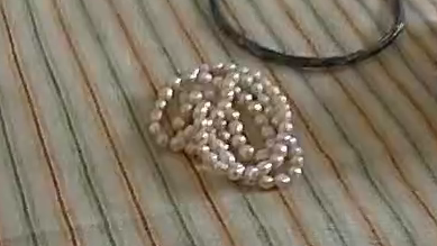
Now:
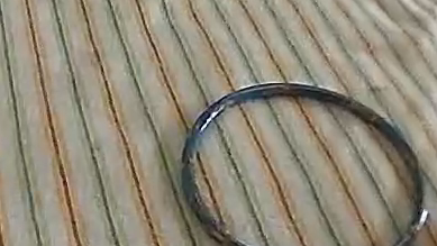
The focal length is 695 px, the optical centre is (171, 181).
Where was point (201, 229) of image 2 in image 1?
[231, 41]
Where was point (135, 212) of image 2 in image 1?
[179, 36]
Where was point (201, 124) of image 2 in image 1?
out of view
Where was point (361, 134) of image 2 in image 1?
out of view
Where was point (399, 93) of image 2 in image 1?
out of view
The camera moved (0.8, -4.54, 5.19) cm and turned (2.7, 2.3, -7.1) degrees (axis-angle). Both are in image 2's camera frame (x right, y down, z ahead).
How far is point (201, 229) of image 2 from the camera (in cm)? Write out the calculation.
Same point in image 1: (231, 41)
Lens distortion: small
Corrected for the turn = (231, 41) rotated by (-2.7, -2.3, 7.1) degrees = (217, 82)
Shift in y = 82 - 229 = -147 px
Pixels from centre = 82 - 181 = -99 px
Depth = (focal length × move down - pixels from centre × move ahead) / shift = (695 × (-4.54) - (-99) × 5.19) / (-147) = (-3155.3 - (-513.81)) / (-147) = -2641.49 / (-147) = 18.0 cm
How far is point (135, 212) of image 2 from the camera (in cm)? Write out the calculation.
Same point in image 1: (179, 36)
Lens distortion: small
Corrected for the turn = (179, 36) rotated by (-2.7, -2.3, 7.1) degrees = (167, 70)
Shift in y = 70 - 212 = -142 px
Pixels from centre = 70 - 181 = -111 px
Depth = (focal length × move down - pixels from centre × move ahead) / shift = (695 × (-4.54) - (-111) × 5.19) / (-142) = (-3155.3 - (-576.09)) / (-142) = -2579.21 / (-142) = 18.2 cm
